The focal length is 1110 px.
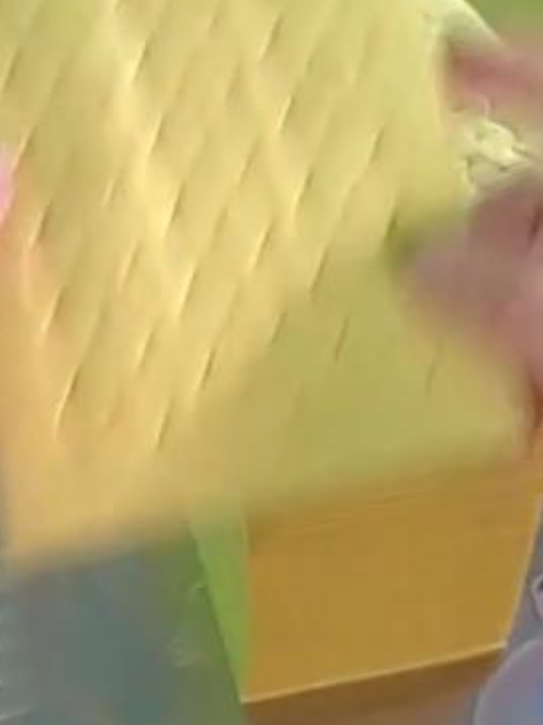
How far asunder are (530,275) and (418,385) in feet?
0.115

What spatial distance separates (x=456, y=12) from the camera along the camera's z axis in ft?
1.322

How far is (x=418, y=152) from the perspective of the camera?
0.259 meters

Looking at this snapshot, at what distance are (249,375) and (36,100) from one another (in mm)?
78

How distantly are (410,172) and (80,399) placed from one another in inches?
3.64

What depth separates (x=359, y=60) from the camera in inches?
10.26

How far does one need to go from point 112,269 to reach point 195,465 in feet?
0.154

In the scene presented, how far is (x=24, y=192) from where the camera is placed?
24.1cm

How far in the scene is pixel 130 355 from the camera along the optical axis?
243 mm

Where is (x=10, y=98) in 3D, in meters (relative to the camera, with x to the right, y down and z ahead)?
(-0.058, -0.059, 0.243)

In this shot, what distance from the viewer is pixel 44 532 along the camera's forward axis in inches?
9.11

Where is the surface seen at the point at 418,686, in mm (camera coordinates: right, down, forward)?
(63, 138, 483)

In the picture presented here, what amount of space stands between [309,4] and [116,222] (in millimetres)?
70

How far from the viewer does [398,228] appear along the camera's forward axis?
257 millimetres

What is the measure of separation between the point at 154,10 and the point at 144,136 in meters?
0.030

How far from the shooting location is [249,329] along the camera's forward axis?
0.250m

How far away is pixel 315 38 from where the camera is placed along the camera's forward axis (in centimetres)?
26.0

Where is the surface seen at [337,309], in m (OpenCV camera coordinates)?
(0.015, -0.012, 0.254)
